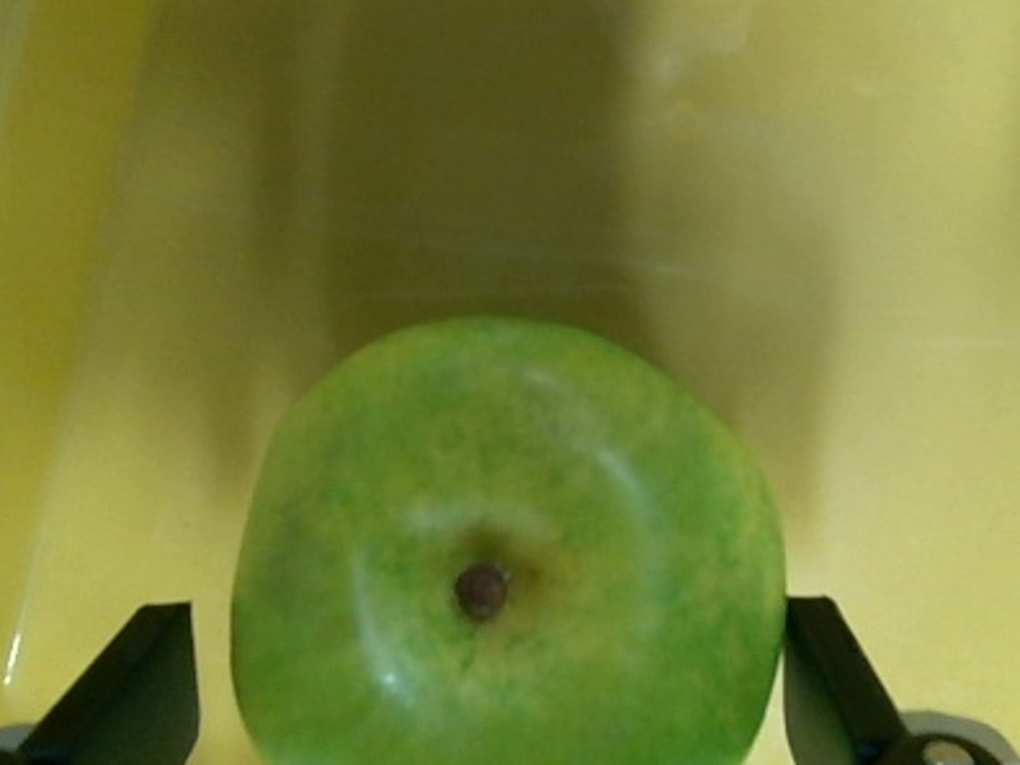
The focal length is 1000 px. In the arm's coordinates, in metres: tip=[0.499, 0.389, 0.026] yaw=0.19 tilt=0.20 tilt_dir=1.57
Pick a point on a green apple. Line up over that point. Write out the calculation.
Green apple: pixel (511, 596)
Where the gripper would land: (489, 619)
Offset right in the picture ≈ 0.003 m
Offset up in the picture ≈ 0.013 m
Picture right, in the arm's axes = (cos(yaw), sin(yaw)) = (cos(0.19), sin(0.19)) = (0.982, 0.189)
Picture up, in the arm's axes = (-sin(yaw), cos(yaw)) = (-0.189, 0.982)
Move = offset right · picture right + offset up · picture up = 0.003 · (0.982, 0.189) + 0.013 · (-0.189, 0.982) = (0.000, 0.013) m
New position = tip + move = (0.499, 0.389) + (0.000, 0.013) = (0.499, 0.402) m
Distance to move = √(0.000² + 0.013²) = 0.013 m
Lined up before the move (within 0.02 m)? 0.013 < 0.02, so yes
